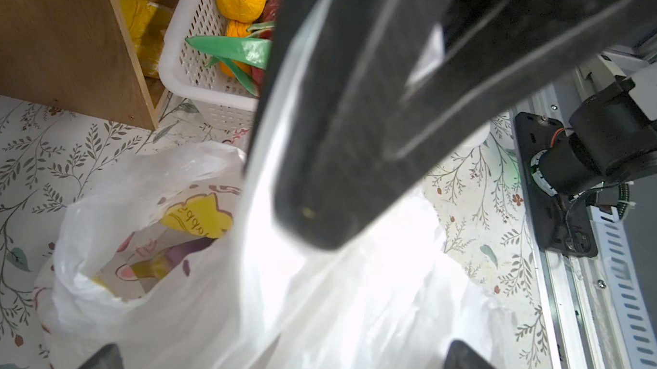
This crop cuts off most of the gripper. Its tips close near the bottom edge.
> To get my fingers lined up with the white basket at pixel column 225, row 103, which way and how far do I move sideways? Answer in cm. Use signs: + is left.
5.1
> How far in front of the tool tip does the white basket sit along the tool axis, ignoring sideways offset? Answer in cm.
25.4
